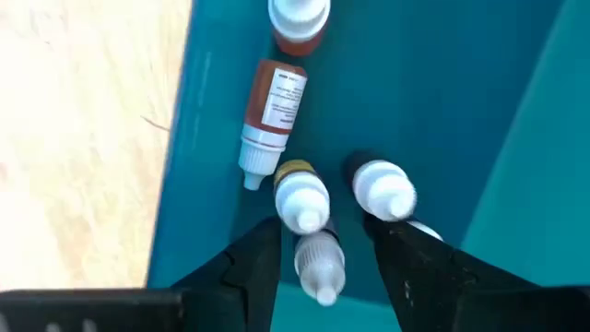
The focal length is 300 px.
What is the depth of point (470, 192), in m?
0.131
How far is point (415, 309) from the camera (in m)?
0.076
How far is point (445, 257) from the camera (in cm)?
6.9
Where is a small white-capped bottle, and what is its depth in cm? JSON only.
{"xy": [317, 266], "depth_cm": 8.7}
